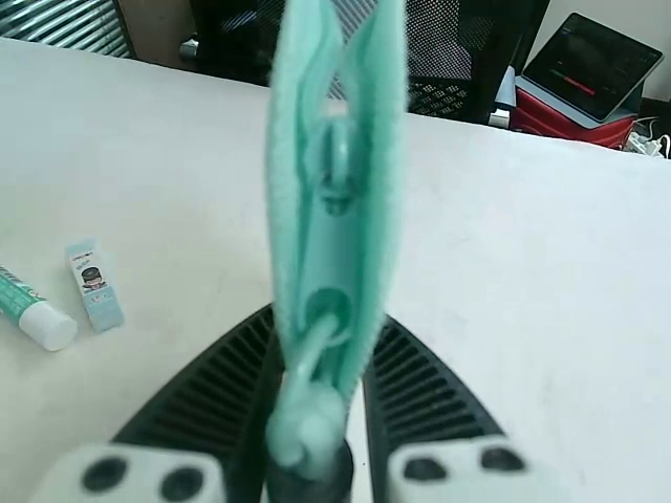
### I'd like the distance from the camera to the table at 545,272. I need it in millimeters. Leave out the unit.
339

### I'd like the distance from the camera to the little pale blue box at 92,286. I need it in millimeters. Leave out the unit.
270

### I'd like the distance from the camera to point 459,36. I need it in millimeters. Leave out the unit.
644

